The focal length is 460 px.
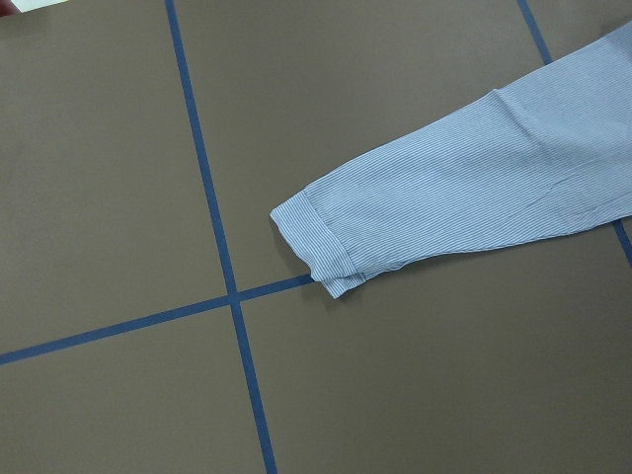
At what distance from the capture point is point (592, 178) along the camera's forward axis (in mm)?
481

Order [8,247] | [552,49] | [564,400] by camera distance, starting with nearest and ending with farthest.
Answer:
[564,400]
[8,247]
[552,49]

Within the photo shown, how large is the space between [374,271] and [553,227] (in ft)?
0.62

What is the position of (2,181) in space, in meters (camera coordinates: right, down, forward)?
(-0.342, -0.064, 0.499)

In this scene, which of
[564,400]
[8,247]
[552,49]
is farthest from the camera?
[552,49]

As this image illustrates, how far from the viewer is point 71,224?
48.6 centimetres

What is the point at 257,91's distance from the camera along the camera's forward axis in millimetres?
516

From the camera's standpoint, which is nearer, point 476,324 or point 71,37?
point 476,324

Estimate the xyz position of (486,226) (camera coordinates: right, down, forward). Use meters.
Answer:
(0.174, -0.013, 0.472)

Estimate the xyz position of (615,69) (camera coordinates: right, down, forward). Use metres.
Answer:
(0.334, -0.190, 0.510)

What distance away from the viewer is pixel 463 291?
0.46 metres

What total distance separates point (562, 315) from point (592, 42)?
31.3cm

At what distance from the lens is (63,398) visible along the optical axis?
1.459ft

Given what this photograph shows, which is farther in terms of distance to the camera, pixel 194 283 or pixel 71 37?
pixel 71 37

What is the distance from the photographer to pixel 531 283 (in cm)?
46.0

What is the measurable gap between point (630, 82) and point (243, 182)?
0.44 m

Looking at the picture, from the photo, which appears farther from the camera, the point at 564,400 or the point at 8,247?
the point at 8,247

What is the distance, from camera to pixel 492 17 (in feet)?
1.74

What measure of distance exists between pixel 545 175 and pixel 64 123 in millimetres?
528

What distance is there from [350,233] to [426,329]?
121 millimetres

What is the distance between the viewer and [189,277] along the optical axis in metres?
0.47

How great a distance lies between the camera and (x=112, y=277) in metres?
0.47

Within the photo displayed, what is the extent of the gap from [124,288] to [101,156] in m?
0.15
